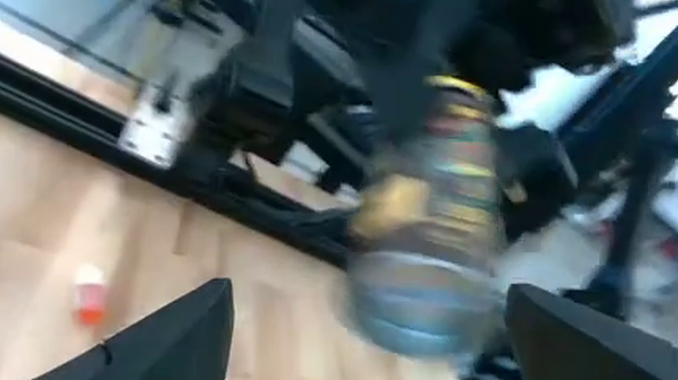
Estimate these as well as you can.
Prompt: Should the jaws be shifted right to match up with the tiny orange-capped bottle?
Response: no

Prompt: From the fingertips, how far forward (along the gripper axis) is the tiny orange-capped bottle in millimetres?
Response: 226 mm

